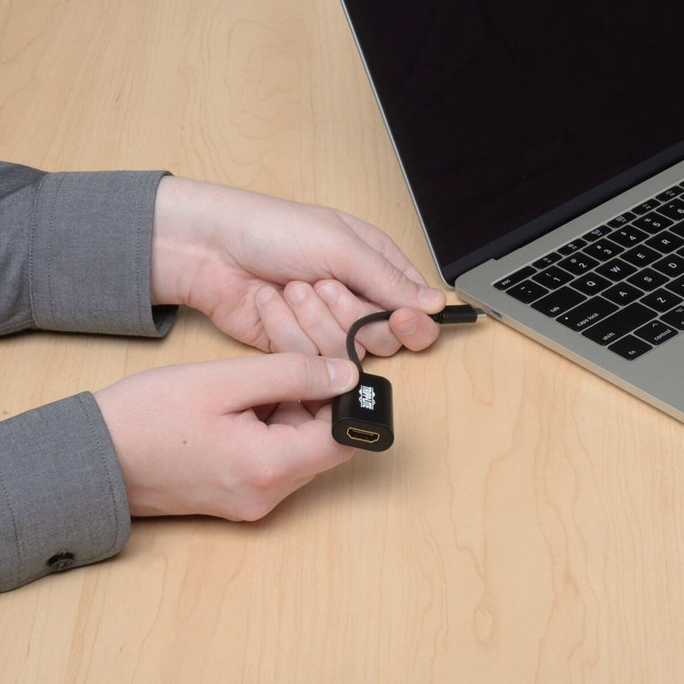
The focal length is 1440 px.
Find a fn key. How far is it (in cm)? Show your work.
Location: (630, 347)
Edges: (608, 347), (651, 347)
Span in pixels = 651 - 608 = 43 px
Physical span ≈ 2.5 cm
Distance from the camera = focal length * physical span / span in pixels = 1440 * 2.5 / 43 = 83.7 cm
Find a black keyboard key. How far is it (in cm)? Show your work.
Location: (620, 323)
Edges: (589, 339), (651, 309)
Span in pixels = sqrt((651 - 589)^2 + (339 - 309)^2) = 69 px
Physical span ≈ 4.0 cm
Distance from the camera = focal length * physical span / span in pixels = 1440 * 4.0 / 69 = 83.5 cm
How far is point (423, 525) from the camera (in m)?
0.760
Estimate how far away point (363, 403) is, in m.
0.754
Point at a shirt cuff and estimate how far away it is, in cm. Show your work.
Location: (96, 253)
Edges: (91, 173), (101, 332)
Span in pixels = sqrt((101 - 91)^2 + (332 - 173)^2) = 159 px
Physical span ≈ 9.7 cm
Distance from the camera = focal length * physical span / span in pixels = 1440 * 9.7 / 159 = 87.8 cm
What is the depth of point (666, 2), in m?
0.936
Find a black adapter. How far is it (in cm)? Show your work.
Location: (375, 390)
Edges: (339, 443), (447, 306)
Span in pixels = sqrt((447 - 339)^2 + (443 - 306)^2) = 174 px
Physical span ≈ 9.1 cm
Distance from the camera = focal length * physical span / span in pixels = 1440 * 9.1 / 174 = 75.3 cm
